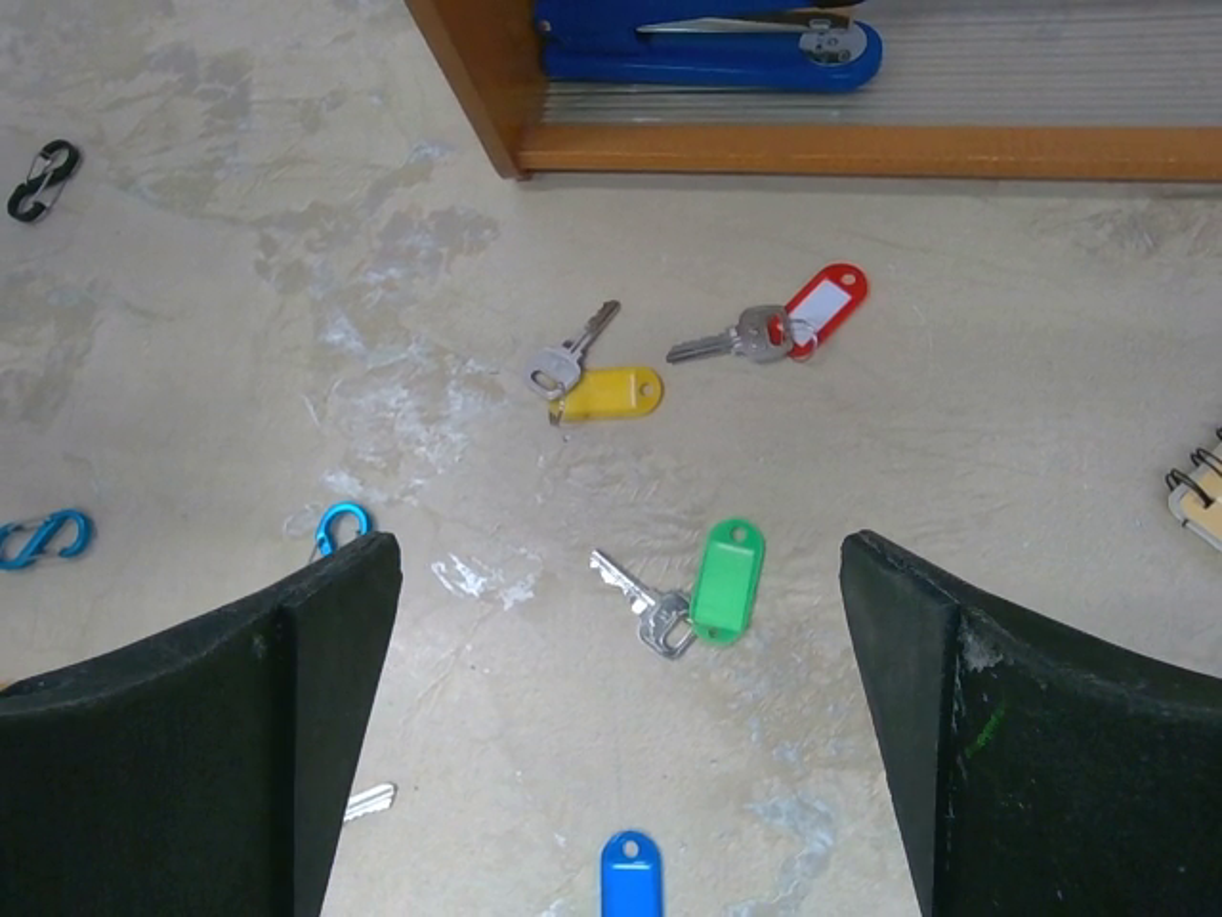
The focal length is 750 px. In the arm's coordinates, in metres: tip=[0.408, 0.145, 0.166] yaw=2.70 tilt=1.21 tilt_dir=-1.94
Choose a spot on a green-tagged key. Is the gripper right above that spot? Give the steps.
Green-tagged key: pixel (697, 589)
Spot straight below the gripper: (694, 624)
Offset right in the picture ≈ 0.003 m
Offset up in the picture ≈ 0.013 m
Picture right, in the arm's axes = (cos(yaw), sin(yaw)) = (cos(2.70), sin(2.70)) = (-0.904, 0.427)
Picture up, in the arm's axes = (-sin(yaw), cos(yaw)) = (-0.427, -0.904)
Move = offset right * picture right + offset up * picture up = 0.003 * (-0.904, 0.427) + 0.013 * (-0.427, -0.904) = (-0.008, -0.010) m
Target = tip + move = (0.408, 0.145) + (-0.008, -0.010) = (0.400, 0.135) m
Distance to move = sqrt((-0.008)^2 + (-0.010)^2) = 0.013 m
Lined up (within 0.02 m)? 0.013 < 0.02, so yes
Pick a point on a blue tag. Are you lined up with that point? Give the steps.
Blue tag: pixel (631, 875)
Spot straight below the gripper: (694, 624)
Offset right in the picture ≈ -0.026 m
Offset up in the picture ≈ -0.088 m
Picture right, in the arm's axes = (cos(yaw), sin(yaw)) = (cos(2.70), sin(2.70)) = (-0.904, 0.427)
Picture up, in the arm's axes = (-sin(yaw), cos(yaw)) = (-0.427, -0.904)
Move = offset right * picture right + offset up * picture up = -0.026 * (-0.904, 0.427) + (-0.088) * (-0.427, -0.904) = (0.061, 0.068) m
Target = tip + move = (0.408, 0.145) + (0.061, 0.068) = (0.469, 0.213) m
Distance to move = sqrt(0.061^2 + 0.068^2) = 0.091 m
Lined up (within 0.02 m)? 0.091 >= 0.02, so no
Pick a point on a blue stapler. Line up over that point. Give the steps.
Blue stapler: pixel (707, 48)
Spot straight below the gripper: (694, 624)
Offset right in the picture ≈ 0.018 m
Offset up in the picture ≈ 0.247 m
Picture right, in the arm's axes = (cos(yaw), sin(yaw)) = (cos(2.70), sin(2.70)) = (-0.904, 0.427)
Picture up, in the arm's axes = (-sin(yaw), cos(yaw)) = (-0.427, -0.904)
Move = offset right * picture right + offset up * picture up = 0.018 * (-0.904, 0.427) + 0.247 * (-0.427, -0.904) = (-0.122, -0.216) m
Target = tip + move = (0.408, 0.145) + (-0.122, -0.216) = (0.286, -0.071) m
Distance to move = sqrt((-0.122)^2 + (-0.216)^2) = 0.248 m
Lined up to begin with (within 0.02 m)? 0.248 >= 0.02, so no
